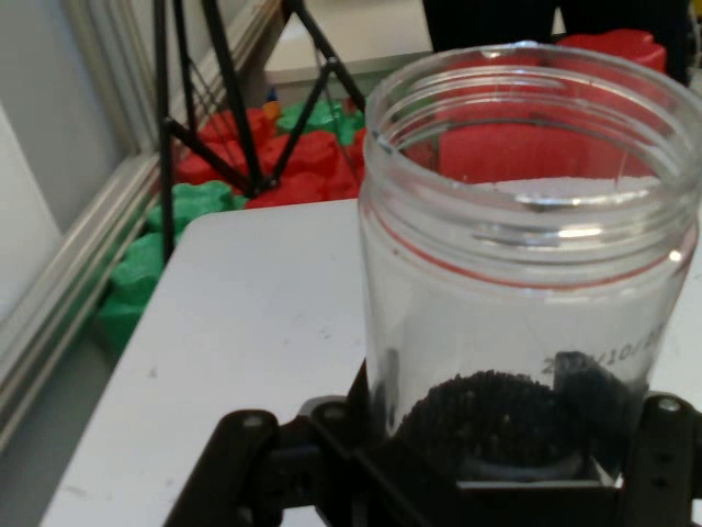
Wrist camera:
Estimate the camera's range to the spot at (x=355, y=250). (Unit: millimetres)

Approximately 738 mm

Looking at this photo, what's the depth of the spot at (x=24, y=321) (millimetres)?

Approximately 731 mm

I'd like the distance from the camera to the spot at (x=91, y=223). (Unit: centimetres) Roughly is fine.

Approximately 92 cm

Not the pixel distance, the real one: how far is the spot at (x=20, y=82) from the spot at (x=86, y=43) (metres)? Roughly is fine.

Approximately 0.19 m

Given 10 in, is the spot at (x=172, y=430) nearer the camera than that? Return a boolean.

False

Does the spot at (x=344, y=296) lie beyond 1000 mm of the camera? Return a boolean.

False

